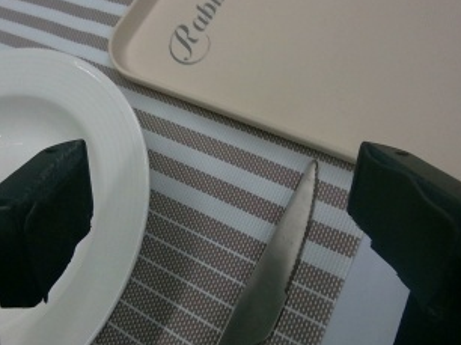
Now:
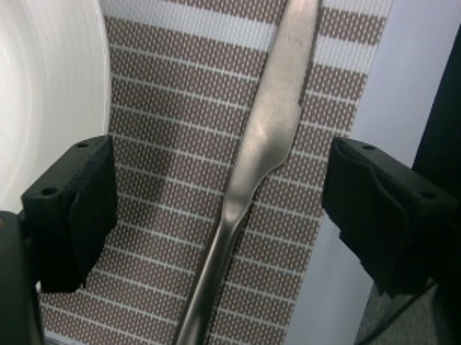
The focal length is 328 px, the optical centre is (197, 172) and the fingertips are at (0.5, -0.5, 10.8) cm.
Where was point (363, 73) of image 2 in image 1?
[341, 277]
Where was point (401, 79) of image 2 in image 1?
[373, 291]
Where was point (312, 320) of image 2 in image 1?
out of view
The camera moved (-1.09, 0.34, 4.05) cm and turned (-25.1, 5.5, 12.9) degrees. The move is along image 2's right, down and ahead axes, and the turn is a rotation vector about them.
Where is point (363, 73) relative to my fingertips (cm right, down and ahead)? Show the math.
Match in image 1: (341, 277)
Lens distortion: small
Without the rotation = (341, 277) rotated by (25.1, -5.5, -12.9) degrees = (305, 100)
Parallax in x = 305 - 363 = -58 px
Pixels from centre = 305 - 197 = 108 px
Depth = (focal length * move right - pixels from centre * move ahead) / parallax = (328 * (-1.09) - 108 * 4.05) / (-58) = (-357.52 - 437.4) / (-58) = -794.92 / (-58) = 13.7 cm
Right of the camera = (x - centre x) * depth / focal length = (363 - 197) * 13.7 / 328 = 6.9 cm
Down from the camera = (y - centre y) * depth / focal length = (73 - 172) * 13.7 / 328 = -4.1 cm
Offset = (right, down, depth) - fingertips = (6.9, -4.1, 13.7) - (0.5, -0.5, 10.8) = (6.4, -3.6, 2.9) cm
If I closed now, would that point be between the fingertips? no
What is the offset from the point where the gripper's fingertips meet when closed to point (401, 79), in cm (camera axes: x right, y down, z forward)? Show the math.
Match in image 1: (373, 291)
Lens distortion: small
Without the rotation = (373, 291) rotated by (25.1, -5.5, -12.9) degrees = (334, 106)
Parallax in x = 334 - 401 = -67 px
Pixels from centre = 334 - 197 = 137 px
Depth = (focal length * move right - pixels from centre * move ahead) / parallax = (328 * (-1.09) - 137 * 4.05) / (-67) = (-357.52 - 554.85) / (-67) = -912.37 / (-67) = 13.6 cm
Right of the camera = (x - centre x) * depth / focal length = (401 - 197) * 13.6 / 328 = 8.5 cm
Down from the camera = (y - centre y) * depth / focal length = (79 - 172) * 13.6 / 328 = -3.9 cm
Offset = (right, down, depth) - fingertips = (8.5, -3.9, 13.6) - (0.5, -0.5, 10.8) = (8.0, -3.4, 2.8) cm
If I closed now, would that point be between the fingertips? no
